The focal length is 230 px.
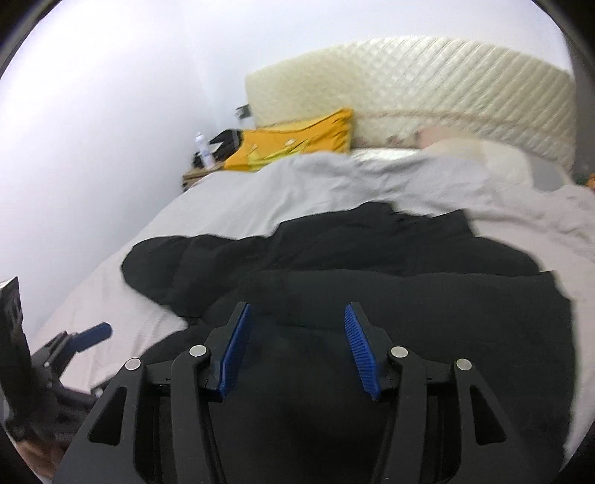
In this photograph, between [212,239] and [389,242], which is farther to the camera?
[212,239]

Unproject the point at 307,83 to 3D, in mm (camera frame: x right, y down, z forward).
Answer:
(56, -799, 899)

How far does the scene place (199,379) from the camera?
6.3 centimetres

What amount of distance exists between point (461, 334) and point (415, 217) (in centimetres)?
27.5

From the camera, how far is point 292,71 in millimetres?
887

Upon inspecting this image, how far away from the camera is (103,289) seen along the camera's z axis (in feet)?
1.70

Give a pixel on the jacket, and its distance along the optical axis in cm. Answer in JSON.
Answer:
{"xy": [372, 298], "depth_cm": 20.0}

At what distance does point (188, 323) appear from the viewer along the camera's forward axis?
1.089ft

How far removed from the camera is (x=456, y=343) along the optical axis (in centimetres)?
13.5

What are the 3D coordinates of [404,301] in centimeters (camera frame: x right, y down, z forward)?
(9.8, 4.8, 18.7)

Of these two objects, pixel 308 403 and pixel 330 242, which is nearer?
pixel 308 403

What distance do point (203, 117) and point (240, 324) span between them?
175.7 centimetres

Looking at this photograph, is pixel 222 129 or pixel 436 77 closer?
pixel 436 77

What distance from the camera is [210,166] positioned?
120.3 centimetres

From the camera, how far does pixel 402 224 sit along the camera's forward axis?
35.2cm

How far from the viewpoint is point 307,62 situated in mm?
824

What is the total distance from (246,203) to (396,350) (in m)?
0.57

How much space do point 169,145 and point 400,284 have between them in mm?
1555
